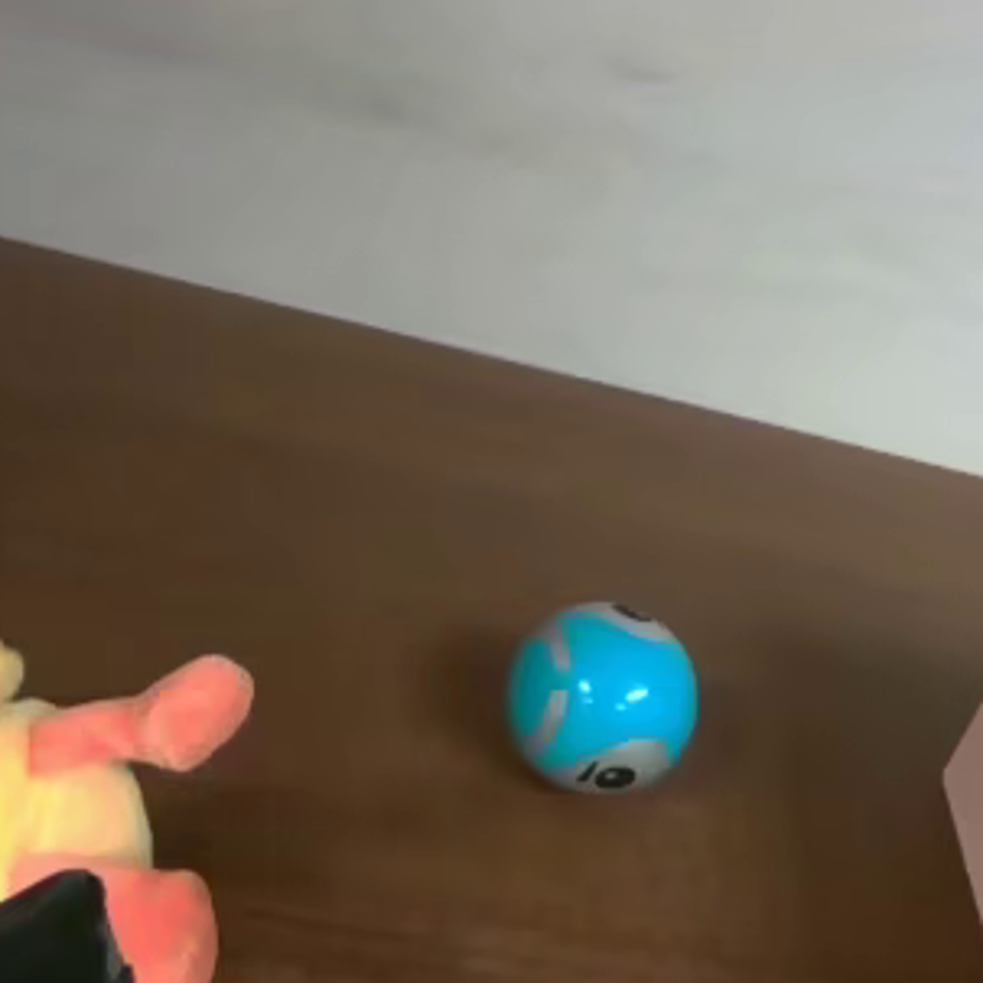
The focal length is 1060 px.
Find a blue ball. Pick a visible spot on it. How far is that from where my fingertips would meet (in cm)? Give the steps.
Where the fingertips would meet: pixel (622, 923), depth ≈ 9.5 cm
Blue ball: pixel (603, 691), depth ≈ 31.1 cm
Forward = object depth - fingertip depth = 31.1 - 9.5 = 21.6 cm
Right of the fingertips ≈ -0.8 cm
Down from the fingertips ≈ 0.8 cm
Straight-line distance = √(forward² + right² + down²) = √(21.6² + (-0.8)² + 0.8²) = 21.6 cm
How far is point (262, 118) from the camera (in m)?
0.56
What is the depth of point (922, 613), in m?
0.49
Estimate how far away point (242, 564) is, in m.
0.40
